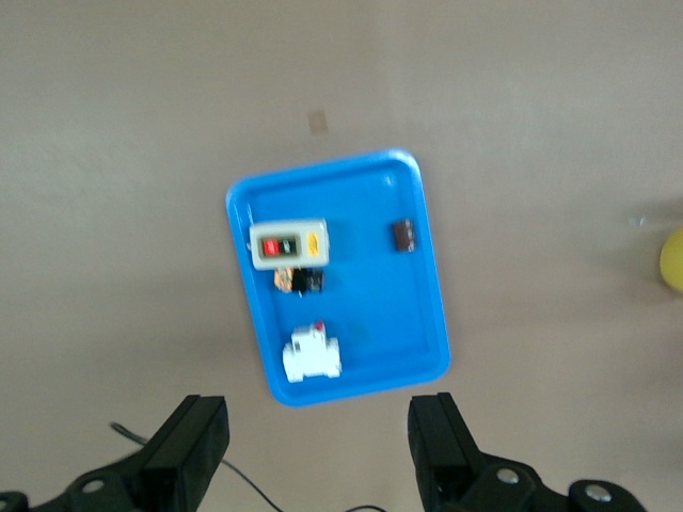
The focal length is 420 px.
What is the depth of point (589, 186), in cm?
57.9
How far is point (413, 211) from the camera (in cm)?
56.5
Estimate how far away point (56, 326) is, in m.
0.599
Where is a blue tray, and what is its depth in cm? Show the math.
Position in the image: (378, 303)
Edge pixels: (318, 165), (364, 393)
Span in the image = √((364 − 318)² + (393 − 165)²) = 233 px
Real span ≈ 32.6 cm
Depth = focal length × real span ÷ span in the image = 420 × 32.6 ÷ 233 = 58.8 cm
